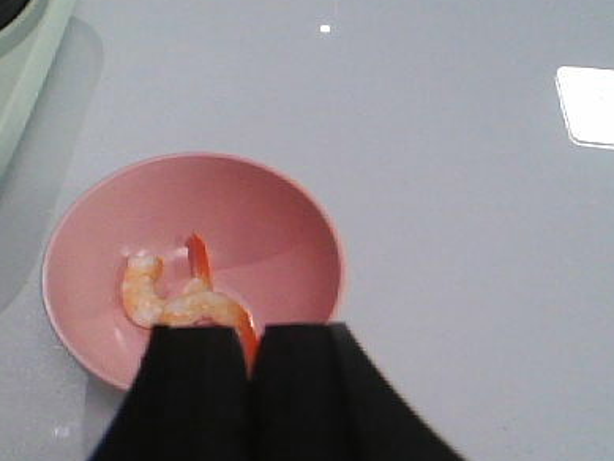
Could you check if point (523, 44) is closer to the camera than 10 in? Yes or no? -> no
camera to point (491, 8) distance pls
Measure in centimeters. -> 60.1 cm
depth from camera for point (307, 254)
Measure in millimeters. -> 380 mm
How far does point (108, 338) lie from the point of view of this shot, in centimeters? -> 36.3 cm
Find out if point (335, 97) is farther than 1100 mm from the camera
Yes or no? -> no
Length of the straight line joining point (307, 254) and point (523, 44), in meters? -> 0.290 m
